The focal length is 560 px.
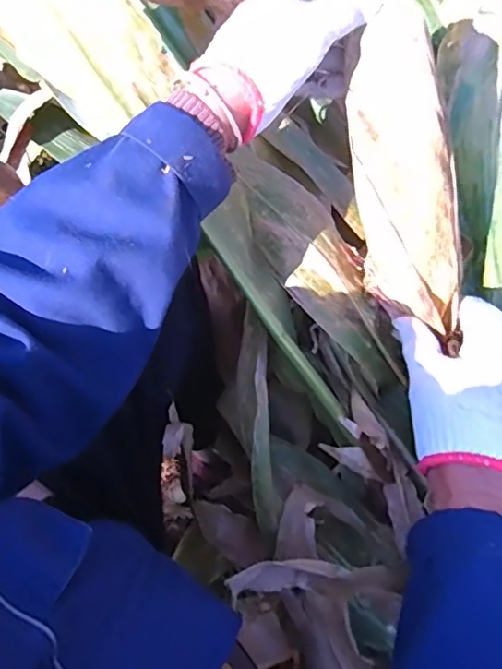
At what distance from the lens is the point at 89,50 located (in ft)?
1.22

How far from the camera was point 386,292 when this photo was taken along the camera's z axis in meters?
0.47

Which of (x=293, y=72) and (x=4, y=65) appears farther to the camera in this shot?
(x=4, y=65)

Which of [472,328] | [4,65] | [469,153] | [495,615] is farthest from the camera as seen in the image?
[4,65]

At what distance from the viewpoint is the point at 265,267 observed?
1.566 ft

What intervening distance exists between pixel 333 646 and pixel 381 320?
28.4 cm

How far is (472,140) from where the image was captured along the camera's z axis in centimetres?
49.2

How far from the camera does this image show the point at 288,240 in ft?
1.56

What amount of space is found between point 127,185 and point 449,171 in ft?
0.75

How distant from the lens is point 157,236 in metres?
0.33

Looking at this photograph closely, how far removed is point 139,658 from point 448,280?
1.072 ft

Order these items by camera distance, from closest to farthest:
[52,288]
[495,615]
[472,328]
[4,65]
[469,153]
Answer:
[52,288]
[495,615]
[472,328]
[469,153]
[4,65]

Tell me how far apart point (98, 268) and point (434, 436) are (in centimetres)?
25.3

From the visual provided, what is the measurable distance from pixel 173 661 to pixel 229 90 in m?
0.31

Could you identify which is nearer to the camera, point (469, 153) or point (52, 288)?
point (52, 288)

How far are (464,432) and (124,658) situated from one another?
252 millimetres

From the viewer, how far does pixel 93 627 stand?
10.35 inches

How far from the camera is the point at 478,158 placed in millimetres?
493

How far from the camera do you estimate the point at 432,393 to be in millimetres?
417

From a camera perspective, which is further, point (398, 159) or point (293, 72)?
point (398, 159)

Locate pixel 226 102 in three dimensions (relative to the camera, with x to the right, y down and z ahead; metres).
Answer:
(-0.015, -0.142, 0.335)

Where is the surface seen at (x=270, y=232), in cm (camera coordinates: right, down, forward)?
(1.6, -8.8, 48.0)

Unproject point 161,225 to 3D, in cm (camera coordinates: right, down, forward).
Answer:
(-5.3, -6.5, 32.6)
